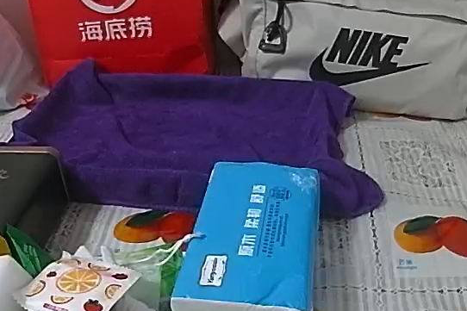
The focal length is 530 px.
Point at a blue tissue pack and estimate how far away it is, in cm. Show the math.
Position in the image: (253, 257)
Endpoints: (184, 256), (314, 264)
Size in the image = sqrt((314 - 184)^2 + (264 - 256)^2) = 130 px
Physical size: about 8.8 cm
Distance = focal length * physical size / size in the image = 530 * 8.8 / 130 = 35.9 cm
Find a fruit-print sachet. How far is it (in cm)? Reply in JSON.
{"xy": [77, 289], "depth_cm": 31.9}
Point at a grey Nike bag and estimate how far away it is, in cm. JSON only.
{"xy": [366, 31], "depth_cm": 57.4}
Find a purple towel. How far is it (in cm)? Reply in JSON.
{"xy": [190, 128], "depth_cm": 59.7}
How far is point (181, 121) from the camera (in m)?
0.61
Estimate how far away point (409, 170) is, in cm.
51.9
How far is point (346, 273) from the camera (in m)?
0.41
